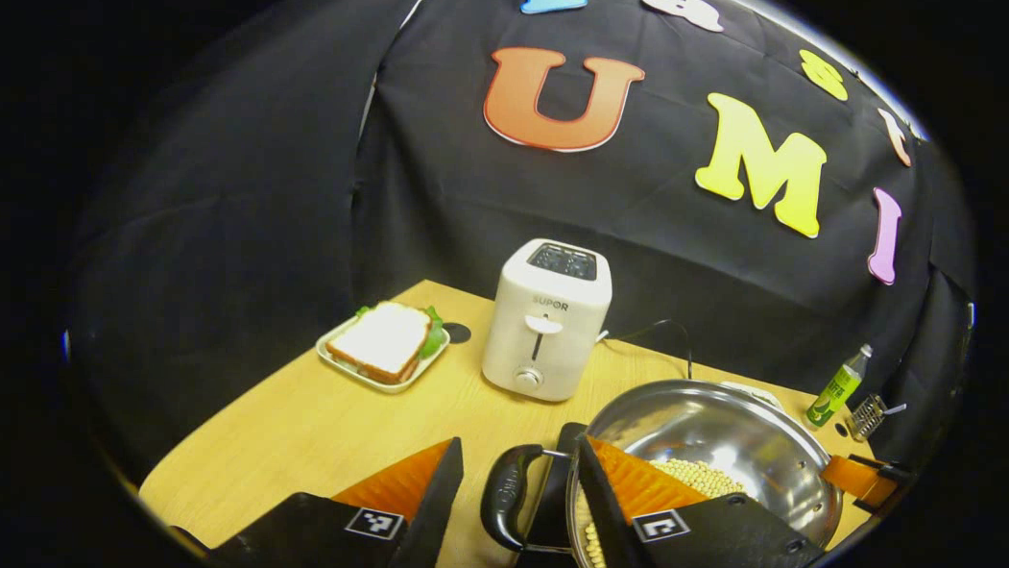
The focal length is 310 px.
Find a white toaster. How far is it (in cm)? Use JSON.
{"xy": [552, 298], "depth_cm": 28.3}
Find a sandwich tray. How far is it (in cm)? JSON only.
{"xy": [325, 356], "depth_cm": 29.0}
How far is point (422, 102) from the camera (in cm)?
47.2
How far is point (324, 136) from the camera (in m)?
0.414
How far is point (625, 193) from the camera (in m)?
0.522
